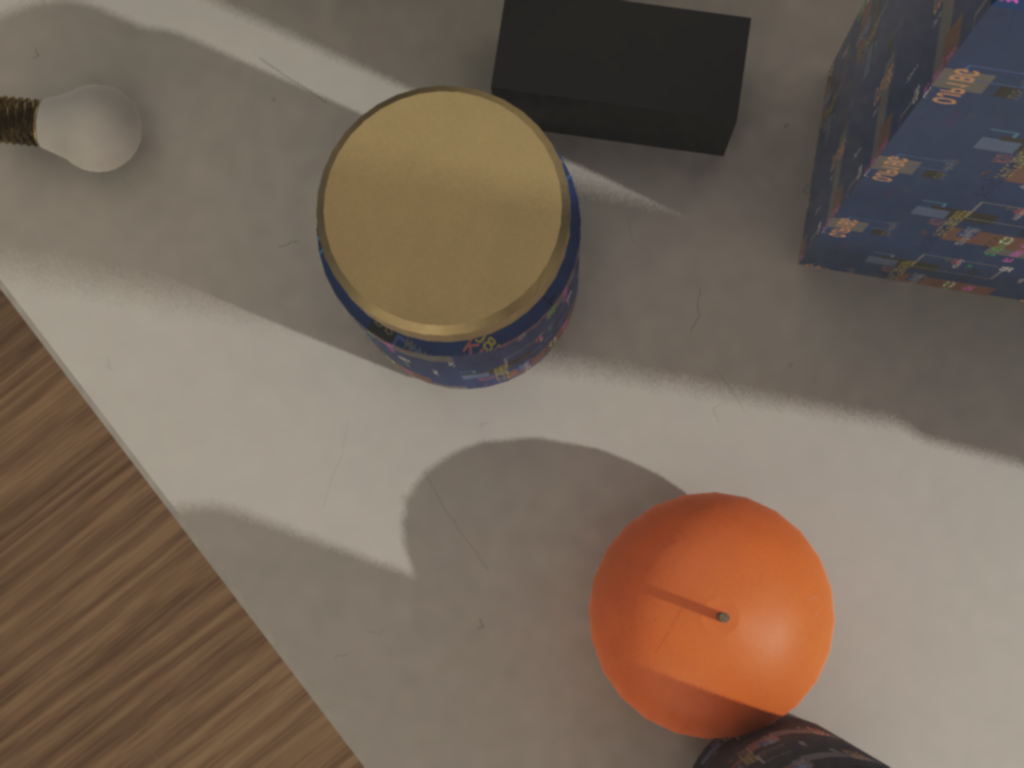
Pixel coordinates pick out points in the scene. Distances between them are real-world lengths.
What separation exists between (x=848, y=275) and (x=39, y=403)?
942 mm

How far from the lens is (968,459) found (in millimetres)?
472

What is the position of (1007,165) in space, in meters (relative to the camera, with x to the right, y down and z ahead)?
(0.103, -0.045, 0.346)

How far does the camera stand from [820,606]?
1.385ft

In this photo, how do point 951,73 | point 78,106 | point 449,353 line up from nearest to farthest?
point 951,73, point 449,353, point 78,106

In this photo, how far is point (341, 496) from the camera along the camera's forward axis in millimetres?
477

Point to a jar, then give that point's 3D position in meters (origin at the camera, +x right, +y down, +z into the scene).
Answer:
(451, 235), at (-0.014, -0.034, 0.386)

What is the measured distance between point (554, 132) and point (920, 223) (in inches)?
4.84

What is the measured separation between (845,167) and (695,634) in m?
0.121

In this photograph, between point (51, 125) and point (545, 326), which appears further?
point (51, 125)

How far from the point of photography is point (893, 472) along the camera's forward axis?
473 millimetres

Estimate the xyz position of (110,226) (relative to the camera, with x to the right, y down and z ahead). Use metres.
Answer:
(-0.118, -0.046, 0.488)

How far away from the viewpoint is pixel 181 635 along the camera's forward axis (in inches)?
50.13

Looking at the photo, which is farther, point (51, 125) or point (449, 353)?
point (51, 125)

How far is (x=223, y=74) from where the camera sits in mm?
492

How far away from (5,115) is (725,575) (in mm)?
241

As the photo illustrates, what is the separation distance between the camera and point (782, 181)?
48.3 cm

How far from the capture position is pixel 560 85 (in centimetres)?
45.0

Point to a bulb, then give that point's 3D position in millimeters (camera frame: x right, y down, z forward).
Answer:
(76, 126), at (-122, -72, 467)
